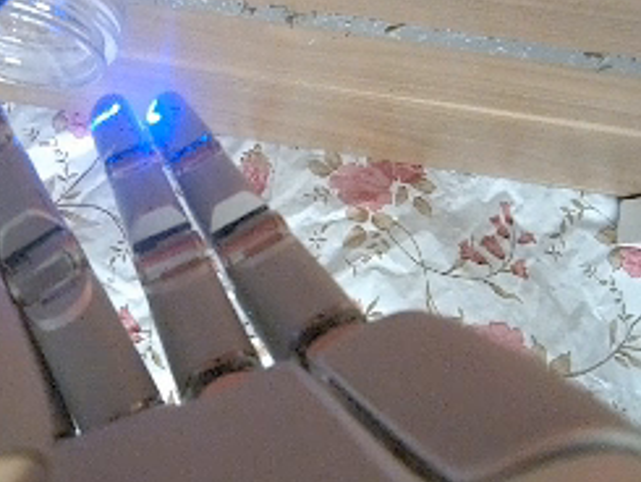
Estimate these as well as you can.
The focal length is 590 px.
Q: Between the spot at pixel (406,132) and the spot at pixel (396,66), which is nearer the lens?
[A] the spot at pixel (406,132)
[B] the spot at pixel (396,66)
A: B
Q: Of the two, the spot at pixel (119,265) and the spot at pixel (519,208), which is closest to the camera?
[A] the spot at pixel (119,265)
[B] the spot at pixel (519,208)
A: A
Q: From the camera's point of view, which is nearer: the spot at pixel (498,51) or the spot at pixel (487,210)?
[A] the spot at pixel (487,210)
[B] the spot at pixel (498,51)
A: B
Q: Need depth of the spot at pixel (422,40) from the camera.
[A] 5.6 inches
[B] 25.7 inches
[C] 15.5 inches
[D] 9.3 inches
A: C
